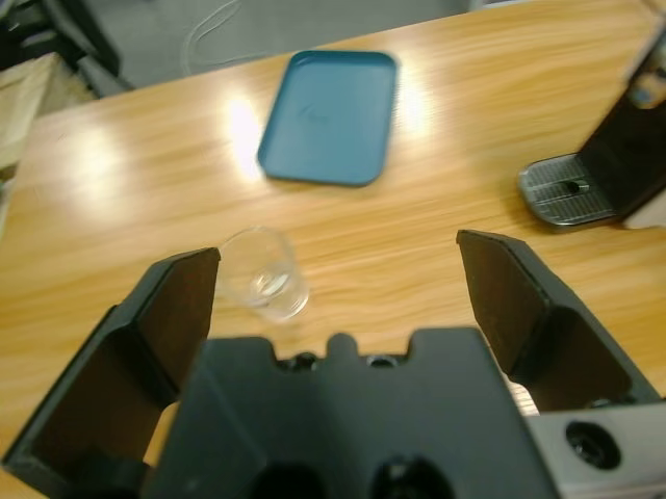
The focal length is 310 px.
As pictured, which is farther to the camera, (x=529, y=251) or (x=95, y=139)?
(x=95, y=139)

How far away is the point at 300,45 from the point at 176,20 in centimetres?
92.2

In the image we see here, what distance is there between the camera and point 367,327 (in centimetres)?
32.1

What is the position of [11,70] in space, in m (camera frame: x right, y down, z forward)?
(-0.976, -0.594, 0.859)

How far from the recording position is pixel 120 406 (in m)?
0.071

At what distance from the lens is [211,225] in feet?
1.279

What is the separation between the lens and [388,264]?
345 mm

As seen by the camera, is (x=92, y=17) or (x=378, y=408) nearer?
(x=378, y=408)

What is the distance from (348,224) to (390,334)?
0.456 ft

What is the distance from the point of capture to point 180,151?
44.2cm

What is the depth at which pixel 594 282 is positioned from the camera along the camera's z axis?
1.029 feet

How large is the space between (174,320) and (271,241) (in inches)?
11.39

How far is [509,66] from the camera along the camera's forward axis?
1.440 feet

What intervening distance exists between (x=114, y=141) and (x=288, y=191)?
0.297 metres

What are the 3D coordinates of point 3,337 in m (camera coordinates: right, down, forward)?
(-0.409, 0.083, 0.362)

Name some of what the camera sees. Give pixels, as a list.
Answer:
- glass (266, 276)

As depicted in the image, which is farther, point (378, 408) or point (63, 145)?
point (63, 145)

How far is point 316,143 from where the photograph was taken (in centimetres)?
41.8
